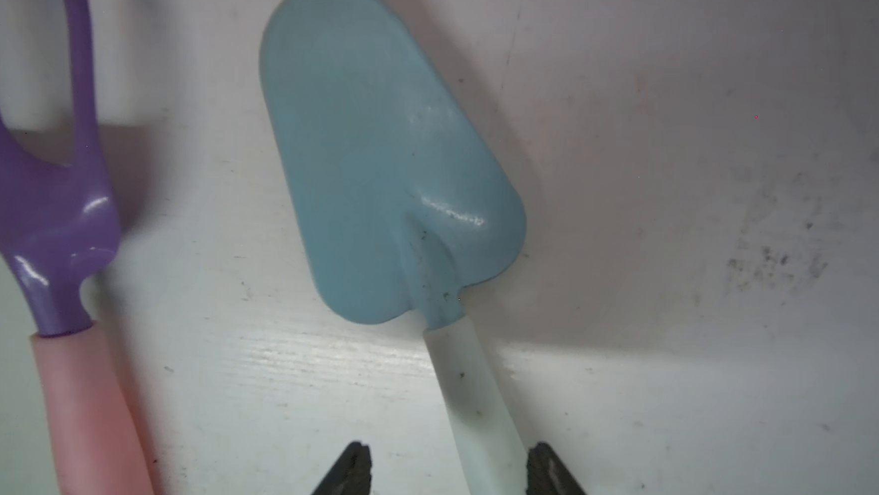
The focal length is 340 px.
Input: Where does the trowel at pixel 411,215 sit relative to the end effector, in its frame, along all three axes? A rough figure will do. Reply in plain English.
Output: Roughly 1 cm to the left, 5 cm up and 4 cm forward.
